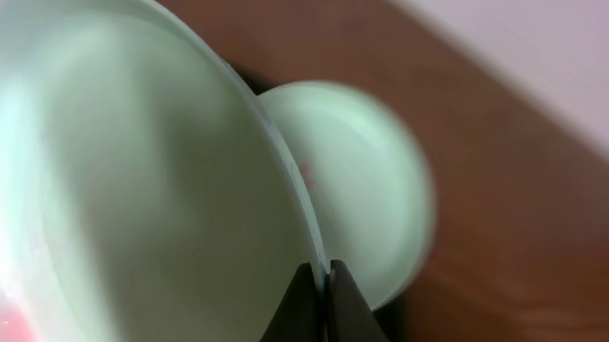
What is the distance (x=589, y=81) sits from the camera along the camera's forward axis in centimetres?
51.5

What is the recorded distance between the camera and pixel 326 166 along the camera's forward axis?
321 millimetres

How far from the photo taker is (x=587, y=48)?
474 millimetres

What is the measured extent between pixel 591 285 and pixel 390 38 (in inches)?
15.84

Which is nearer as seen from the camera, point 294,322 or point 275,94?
point 294,322

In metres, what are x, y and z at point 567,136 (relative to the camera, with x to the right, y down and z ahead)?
(0.411, -0.054, 0.572)

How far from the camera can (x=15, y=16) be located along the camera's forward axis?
0.366ft

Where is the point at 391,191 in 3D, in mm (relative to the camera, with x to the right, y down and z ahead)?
(78, 18, 335)

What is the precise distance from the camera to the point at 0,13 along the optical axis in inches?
4.39

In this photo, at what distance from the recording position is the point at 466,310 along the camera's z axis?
366 millimetres

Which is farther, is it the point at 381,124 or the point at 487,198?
the point at 487,198

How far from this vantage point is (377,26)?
450 millimetres

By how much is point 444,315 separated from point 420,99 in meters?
0.238

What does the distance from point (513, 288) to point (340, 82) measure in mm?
290

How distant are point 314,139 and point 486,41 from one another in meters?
0.340

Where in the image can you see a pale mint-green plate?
[118, 180]

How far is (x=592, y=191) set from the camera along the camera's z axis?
1.807 feet

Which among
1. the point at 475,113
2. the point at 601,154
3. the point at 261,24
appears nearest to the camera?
the point at 261,24
